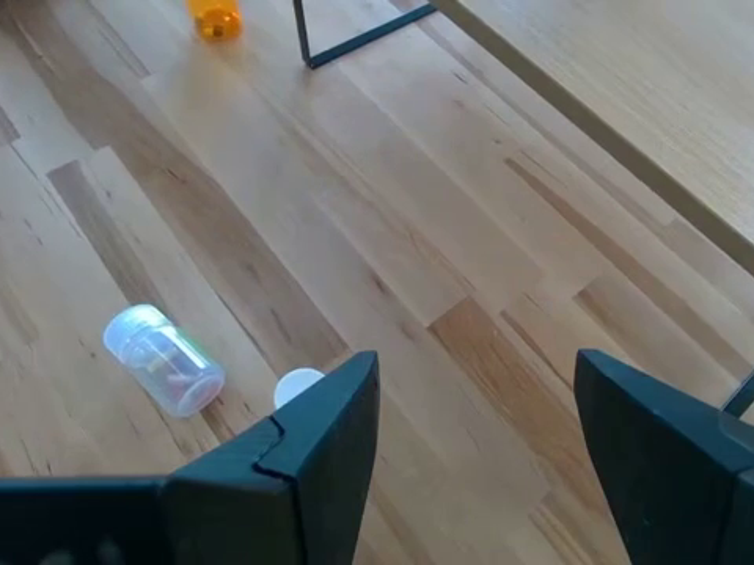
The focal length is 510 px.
[INFO] gripper tip distance to the small white-capped pink medicine bottle @ (164, 358): 223 mm.
[INFO] gripper tip distance to the white cap @ (142, 316): 238 mm.
